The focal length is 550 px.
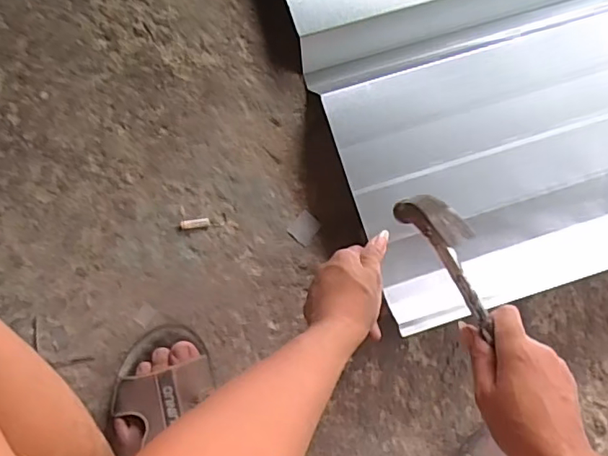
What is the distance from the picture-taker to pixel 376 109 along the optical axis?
59.5 centimetres

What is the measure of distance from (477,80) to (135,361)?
1.566ft

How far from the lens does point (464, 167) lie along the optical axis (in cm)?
60.4

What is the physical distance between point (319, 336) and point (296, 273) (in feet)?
0.59

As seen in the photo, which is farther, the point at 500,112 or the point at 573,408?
the point at 500,112

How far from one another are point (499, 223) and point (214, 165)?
0.32 meters

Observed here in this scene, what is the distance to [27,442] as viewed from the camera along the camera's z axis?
26.5cm

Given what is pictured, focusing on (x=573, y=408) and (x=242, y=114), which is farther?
(x=242, y=114)

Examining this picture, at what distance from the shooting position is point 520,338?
0.44 meters

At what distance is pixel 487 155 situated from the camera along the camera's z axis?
23.85 inches

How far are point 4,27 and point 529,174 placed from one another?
2.011 feet

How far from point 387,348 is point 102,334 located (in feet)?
1.01

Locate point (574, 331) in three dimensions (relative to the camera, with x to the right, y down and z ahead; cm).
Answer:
(30.2, 11.6, 61.4)

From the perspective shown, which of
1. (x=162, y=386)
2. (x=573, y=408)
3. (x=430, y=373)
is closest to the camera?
(x=573, y=408)

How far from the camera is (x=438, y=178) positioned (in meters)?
0.60

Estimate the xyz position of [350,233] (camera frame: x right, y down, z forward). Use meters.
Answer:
(0.052, 0.006, 0.618)

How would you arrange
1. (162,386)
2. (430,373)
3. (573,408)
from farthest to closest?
(430,373) > (162,386) > (573,408)

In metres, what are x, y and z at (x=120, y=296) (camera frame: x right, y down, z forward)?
(-0.198, 0.074, 0.595)

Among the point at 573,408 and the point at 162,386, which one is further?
the point at 162,386

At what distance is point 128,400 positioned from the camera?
0.54 meters

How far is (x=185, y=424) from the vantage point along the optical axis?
0.988 ft

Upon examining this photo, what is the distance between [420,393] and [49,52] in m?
0.56

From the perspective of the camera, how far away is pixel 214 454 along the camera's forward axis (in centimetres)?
28.8
